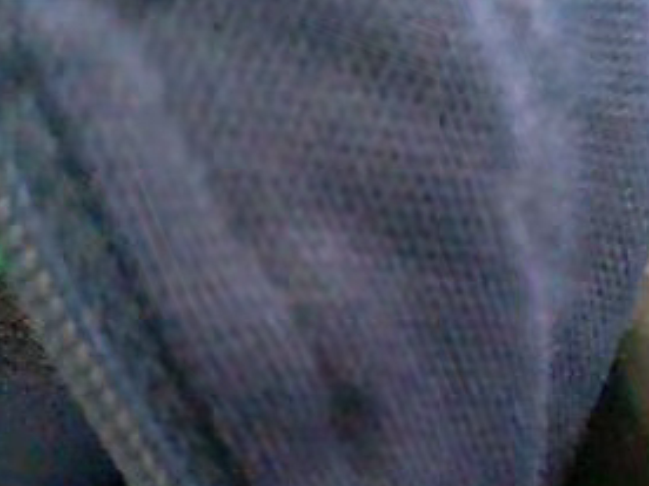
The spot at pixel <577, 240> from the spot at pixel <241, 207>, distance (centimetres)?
about 2 centimetres
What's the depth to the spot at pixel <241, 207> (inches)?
about 2 inches
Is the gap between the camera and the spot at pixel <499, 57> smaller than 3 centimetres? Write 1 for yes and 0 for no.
0
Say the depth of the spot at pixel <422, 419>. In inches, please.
about 2 inches
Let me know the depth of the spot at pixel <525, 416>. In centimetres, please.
about 6 centimetres
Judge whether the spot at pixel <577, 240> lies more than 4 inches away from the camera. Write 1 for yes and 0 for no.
0
